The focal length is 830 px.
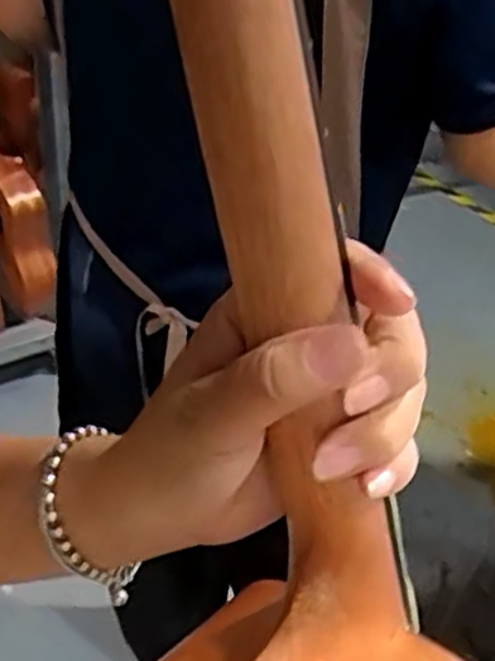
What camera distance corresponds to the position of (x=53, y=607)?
4.634 ft

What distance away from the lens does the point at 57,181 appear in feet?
5.302

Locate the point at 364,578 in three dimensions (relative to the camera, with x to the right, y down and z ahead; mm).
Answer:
(39, 83, 266)

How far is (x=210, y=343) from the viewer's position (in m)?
0.276

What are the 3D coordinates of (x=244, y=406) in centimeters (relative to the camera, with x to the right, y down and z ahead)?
(-0.1, 2.2, 23.1)

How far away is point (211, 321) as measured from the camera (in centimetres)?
27.5

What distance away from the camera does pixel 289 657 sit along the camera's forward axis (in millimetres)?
261

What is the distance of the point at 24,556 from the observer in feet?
1.059

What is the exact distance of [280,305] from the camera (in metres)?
0.230

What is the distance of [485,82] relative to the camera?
25.91 inches

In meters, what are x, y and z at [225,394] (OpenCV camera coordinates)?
(-0.006, 0.019, 0.235)

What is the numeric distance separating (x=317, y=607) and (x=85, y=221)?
0.648 meters

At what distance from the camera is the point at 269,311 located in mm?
235
